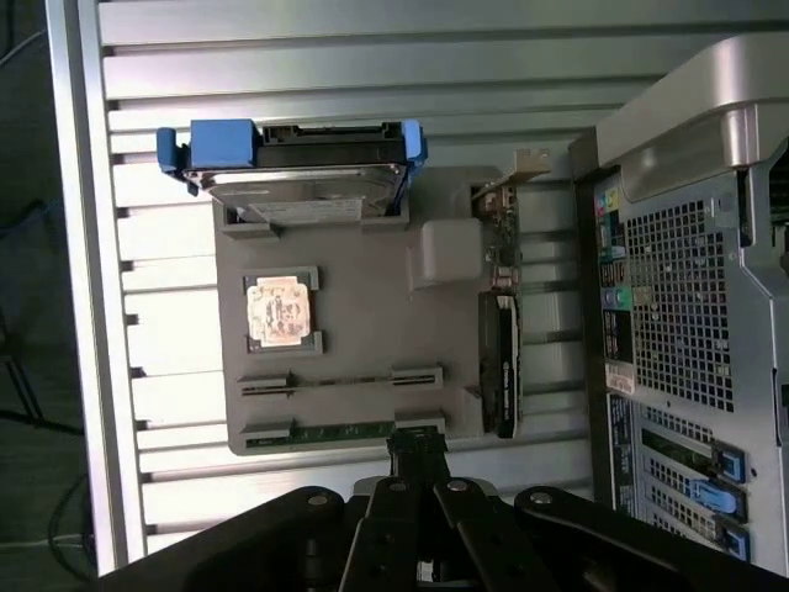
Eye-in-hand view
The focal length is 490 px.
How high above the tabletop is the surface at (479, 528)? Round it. 0.29 metres
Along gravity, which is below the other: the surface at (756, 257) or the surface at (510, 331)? the surface at (510, 331)
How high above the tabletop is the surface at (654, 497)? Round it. 0.04 metres
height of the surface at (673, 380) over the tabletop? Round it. 0.10 metres
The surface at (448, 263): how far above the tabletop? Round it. 0.14 metres
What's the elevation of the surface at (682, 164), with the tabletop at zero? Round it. 0.12 metres
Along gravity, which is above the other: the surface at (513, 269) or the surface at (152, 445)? the surface at (513, 269)
